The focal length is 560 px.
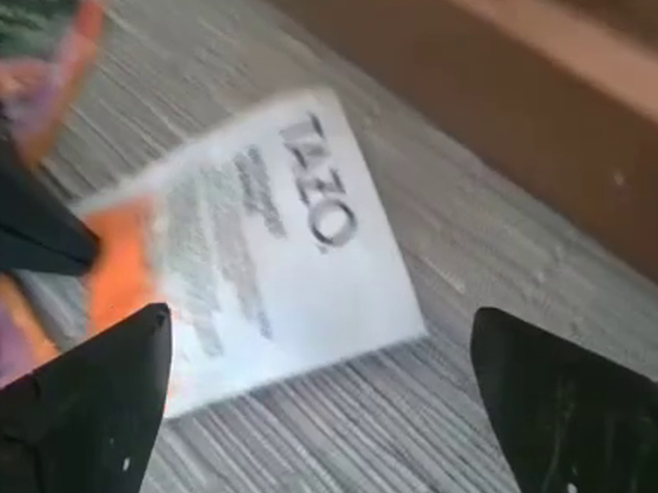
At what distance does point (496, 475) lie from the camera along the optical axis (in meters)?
0.113

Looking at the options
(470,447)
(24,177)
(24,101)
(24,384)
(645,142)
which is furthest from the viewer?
(24,101)

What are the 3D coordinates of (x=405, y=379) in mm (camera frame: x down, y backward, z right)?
(28, -122, 16)

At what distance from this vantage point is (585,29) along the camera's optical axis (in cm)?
8.3

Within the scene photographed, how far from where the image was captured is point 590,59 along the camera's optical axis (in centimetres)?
8.3

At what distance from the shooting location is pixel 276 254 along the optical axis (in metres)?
0.137

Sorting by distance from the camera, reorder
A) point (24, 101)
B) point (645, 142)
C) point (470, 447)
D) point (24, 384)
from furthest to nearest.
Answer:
point (24, 101) > point (470, 447) > point (645, 142) > point (24, 384)

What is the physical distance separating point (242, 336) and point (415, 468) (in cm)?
4.8

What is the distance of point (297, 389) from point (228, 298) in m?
0.028

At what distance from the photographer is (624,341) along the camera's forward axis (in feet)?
0.378

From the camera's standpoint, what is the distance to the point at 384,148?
0.460ft

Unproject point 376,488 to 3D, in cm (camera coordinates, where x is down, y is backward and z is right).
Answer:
(4.9, -11.6, 0.9)

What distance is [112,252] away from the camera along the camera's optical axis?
5.81 inches

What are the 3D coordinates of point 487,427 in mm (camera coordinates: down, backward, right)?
(36, -116, 31)

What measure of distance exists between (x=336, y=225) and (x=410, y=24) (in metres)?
0.048

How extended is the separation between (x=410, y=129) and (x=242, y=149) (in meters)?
0.044

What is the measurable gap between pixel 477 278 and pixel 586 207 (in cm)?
2.6

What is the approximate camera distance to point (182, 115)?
15.5 cm

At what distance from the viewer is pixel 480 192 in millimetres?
131

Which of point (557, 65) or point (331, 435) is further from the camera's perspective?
point (331, 435)

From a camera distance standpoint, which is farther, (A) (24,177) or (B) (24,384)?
(A) (24,177)

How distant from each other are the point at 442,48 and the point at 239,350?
0.079m

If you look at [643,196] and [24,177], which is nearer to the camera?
[643,196]
